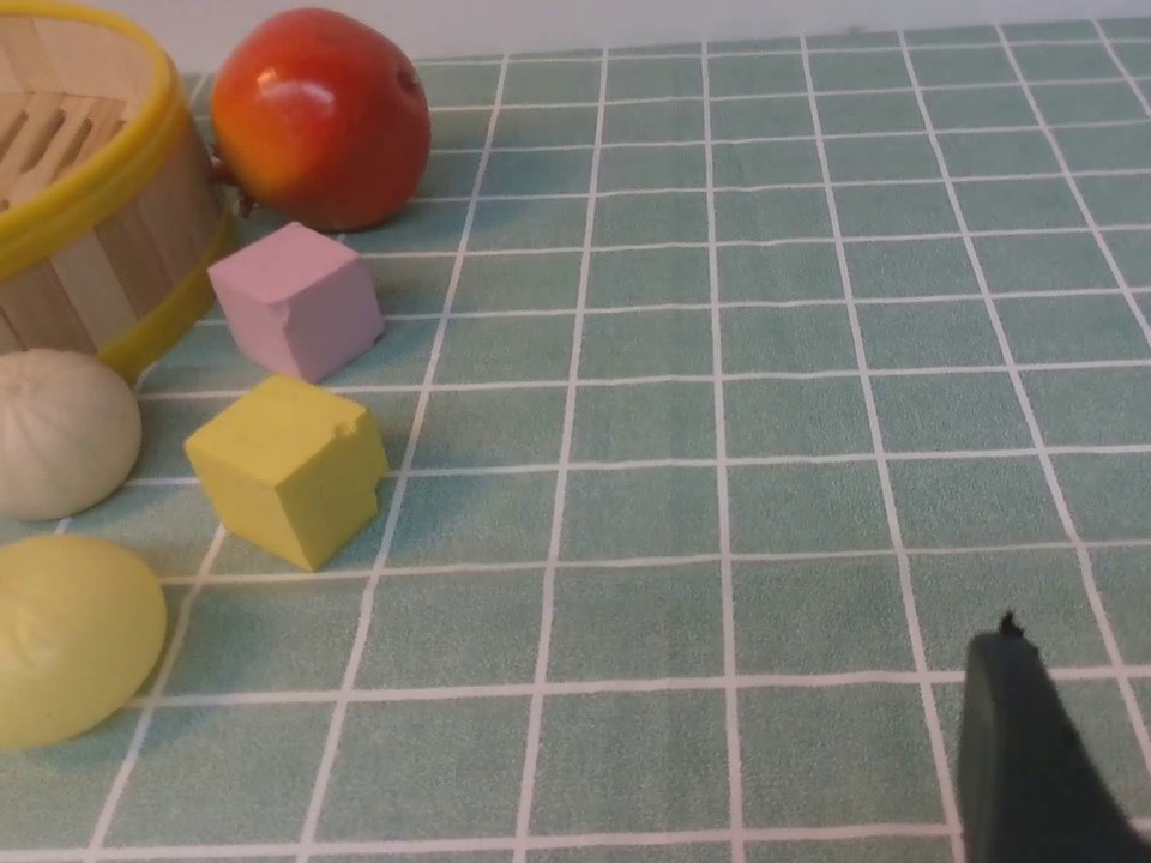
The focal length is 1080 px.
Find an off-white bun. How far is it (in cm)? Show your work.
Pixel: (38, 435)
Endpoints: (38, 349), (38, 519)
Size in the image = 519 - 349 = 170 px
Actual size ≈ 4.8 cm
Depth = focal length · actual size / size in the image = 1080 · 4.8 / 170 = 30.5 cm
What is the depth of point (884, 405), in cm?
33.7
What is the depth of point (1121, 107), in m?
0.467
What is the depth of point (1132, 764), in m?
0.246
